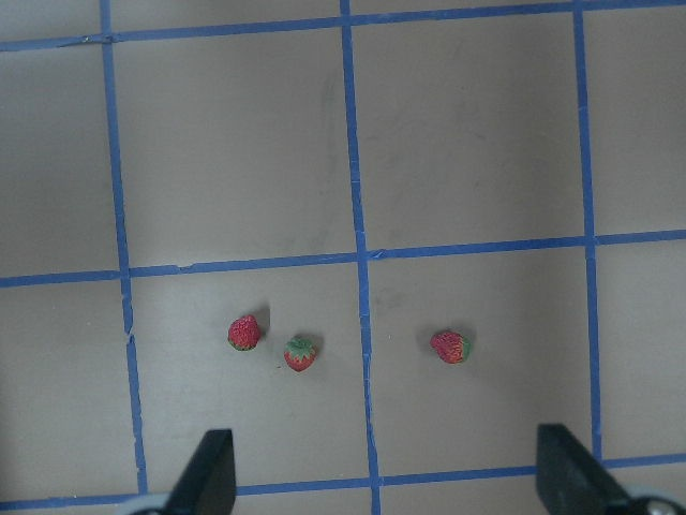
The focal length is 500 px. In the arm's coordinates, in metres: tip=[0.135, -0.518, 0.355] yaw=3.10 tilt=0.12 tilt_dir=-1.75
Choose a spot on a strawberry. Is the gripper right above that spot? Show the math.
Strawberry: at (301, 353)
Going straight down, the gripper lands at: (354, 320)
Gap right in the image ≈ -0.054 m
Gap up in the image ≈ -0.029 m
Image right, in the arm's axes = (cos(yaw), sin(yaw)) = (cos(3.10), sin(3.10)) = (-0.999, 0.042)
Image up, in the arm's axes = (-sin(yaw), cos(yaw)) = (-0.042, -0.999)
Move = gap right · image right + gap up · image up = -0.054 · (-0.999, 0.042) + (-0.029) · (-0.042, -0.999) = (0.055, 0.027) m
Goal = tip + move = (0.135, -0.518) + (0.055, 0.027) = (0.190, -0.491) m
Distance to move = √(0.055² + 0.027²) = 0.061 m
Lined up (within 0.02 m)? 0.061 ≥ 0.02, so no
